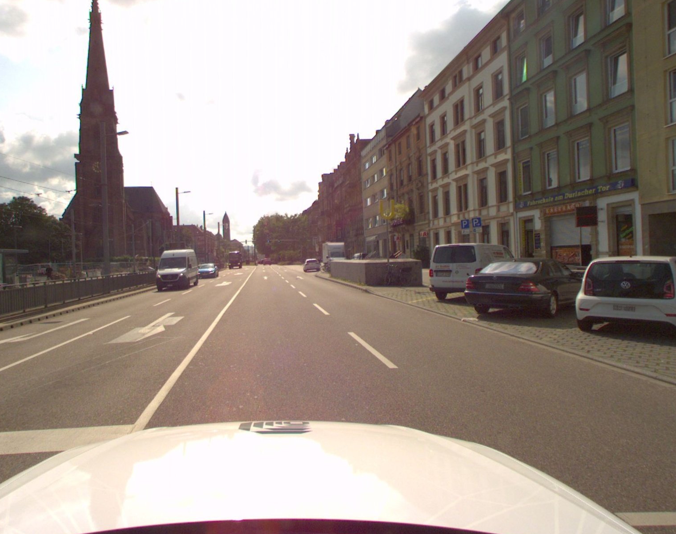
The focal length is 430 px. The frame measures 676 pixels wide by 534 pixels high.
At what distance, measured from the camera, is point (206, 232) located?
60.8 metres

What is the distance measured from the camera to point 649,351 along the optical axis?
24.9 feet

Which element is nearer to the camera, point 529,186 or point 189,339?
point 189,339

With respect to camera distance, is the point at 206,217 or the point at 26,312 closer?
the point at 26,312

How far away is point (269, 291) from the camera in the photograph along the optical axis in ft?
70.3

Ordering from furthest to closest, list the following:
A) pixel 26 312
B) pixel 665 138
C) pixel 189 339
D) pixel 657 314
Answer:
pixel 665 138
pixel 26 312
pixel 657 314
pixel 189 339

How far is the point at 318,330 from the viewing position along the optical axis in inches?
375

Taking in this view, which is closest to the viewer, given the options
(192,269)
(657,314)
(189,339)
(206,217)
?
(189,339)

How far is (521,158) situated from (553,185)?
3.54 m

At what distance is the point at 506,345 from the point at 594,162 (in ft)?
63.8

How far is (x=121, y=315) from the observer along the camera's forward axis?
44.5 ft

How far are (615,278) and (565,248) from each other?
71.3 feet

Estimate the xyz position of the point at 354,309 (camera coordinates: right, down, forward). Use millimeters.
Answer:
(400, 1288, 13667)

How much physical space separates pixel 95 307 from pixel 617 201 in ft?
79.5

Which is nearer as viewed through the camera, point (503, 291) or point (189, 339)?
point (189, 339)

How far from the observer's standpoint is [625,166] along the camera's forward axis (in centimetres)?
2192

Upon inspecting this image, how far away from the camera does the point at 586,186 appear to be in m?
24.4

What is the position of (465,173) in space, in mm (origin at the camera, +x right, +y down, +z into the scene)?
(9774, -7422, 36409)

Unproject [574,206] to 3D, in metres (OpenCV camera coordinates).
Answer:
(12.06, -3.17, 24.93)

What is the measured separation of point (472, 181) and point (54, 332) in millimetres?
32029

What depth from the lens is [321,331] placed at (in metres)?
9.23

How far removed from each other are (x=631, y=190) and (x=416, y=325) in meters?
16.4

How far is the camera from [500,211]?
3228 cm
